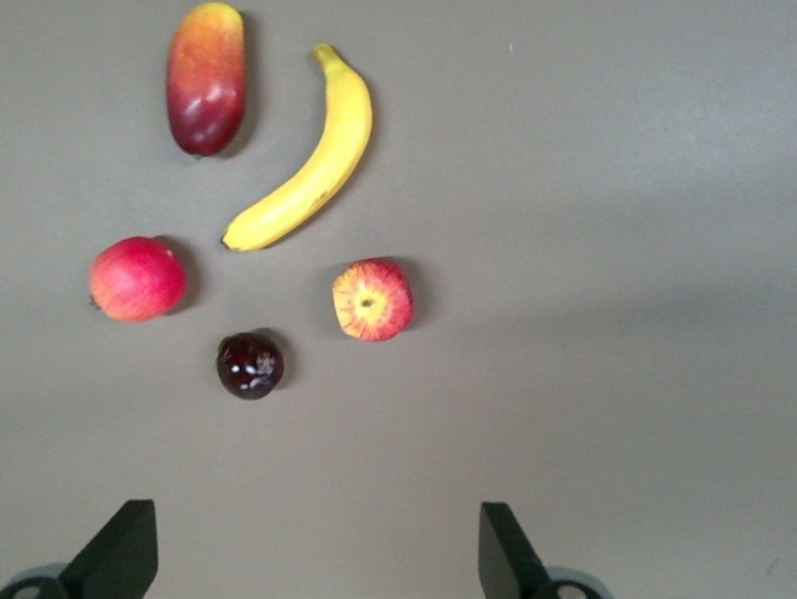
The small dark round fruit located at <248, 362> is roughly 0.059 meters across.
